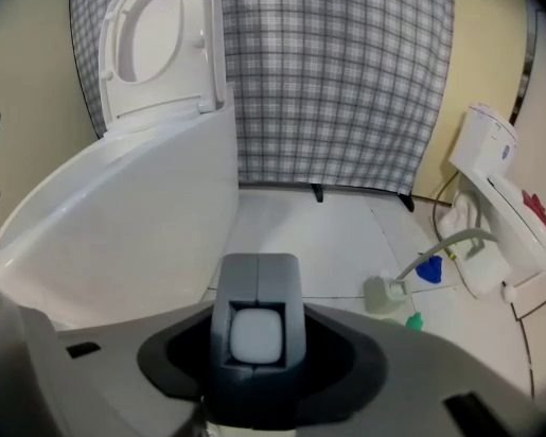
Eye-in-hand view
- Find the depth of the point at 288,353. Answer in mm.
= 62
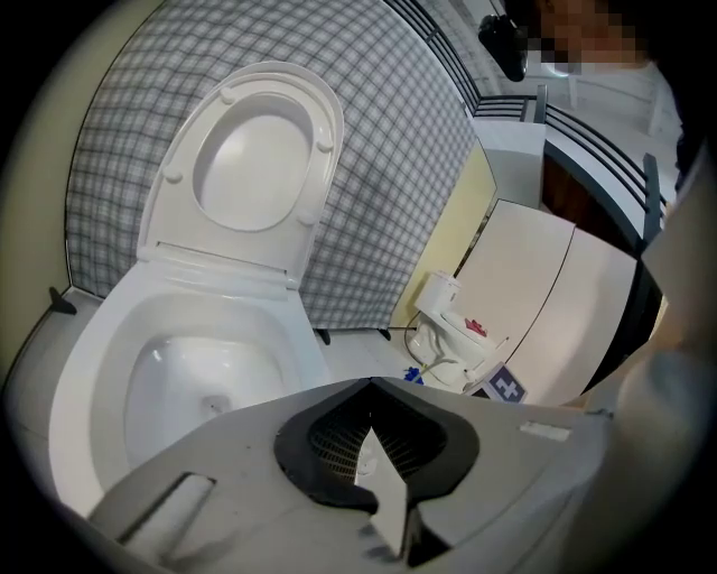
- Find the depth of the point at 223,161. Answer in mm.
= 256
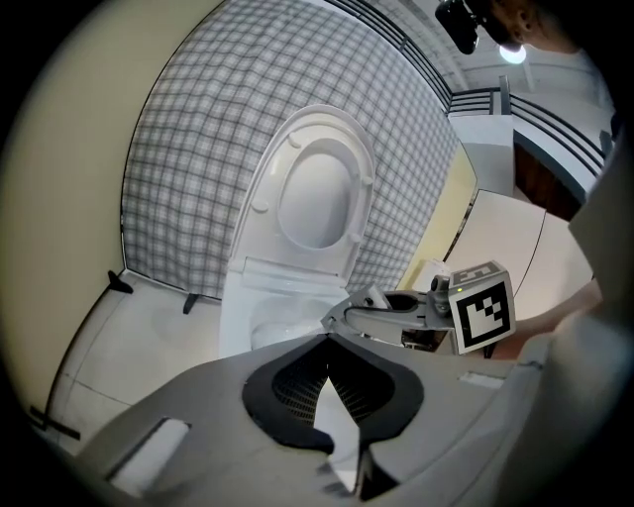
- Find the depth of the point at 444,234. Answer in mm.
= 1215
